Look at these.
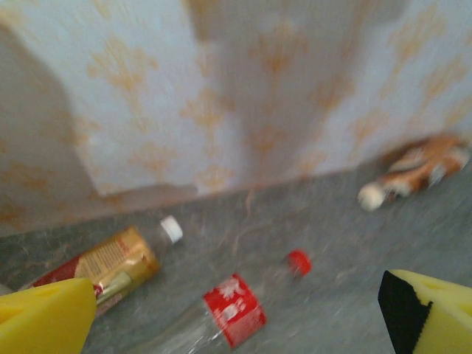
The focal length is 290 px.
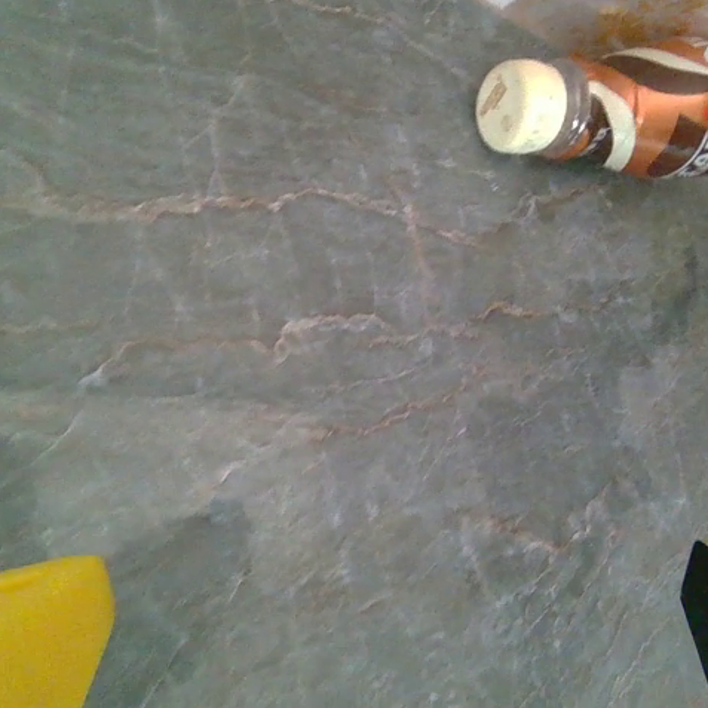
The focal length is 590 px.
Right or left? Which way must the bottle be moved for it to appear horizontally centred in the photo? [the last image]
left
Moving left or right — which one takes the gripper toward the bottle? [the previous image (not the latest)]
left
